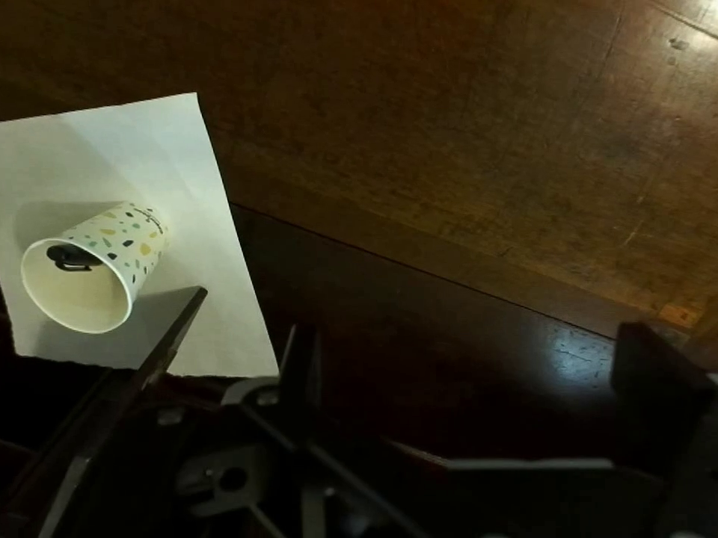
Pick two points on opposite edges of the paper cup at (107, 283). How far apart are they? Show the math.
True size ≈ 8.6 cm
Edges: (81, 224), (124, 320)
Size in the image = √((124 - 81)² + (320 - 224)²) = 105 px
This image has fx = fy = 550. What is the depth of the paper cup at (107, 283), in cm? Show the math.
Depth = focal length × true size / size in the image = 550 × 8.6 / 105 = 45.0 cm
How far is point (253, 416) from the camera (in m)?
0.11
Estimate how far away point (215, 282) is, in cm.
55.2
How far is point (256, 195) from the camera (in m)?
0.51
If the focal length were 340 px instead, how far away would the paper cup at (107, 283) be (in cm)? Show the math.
Depth = focal length × true size / size in the image = 340 × 8.6 / 105 = 27.8 cm
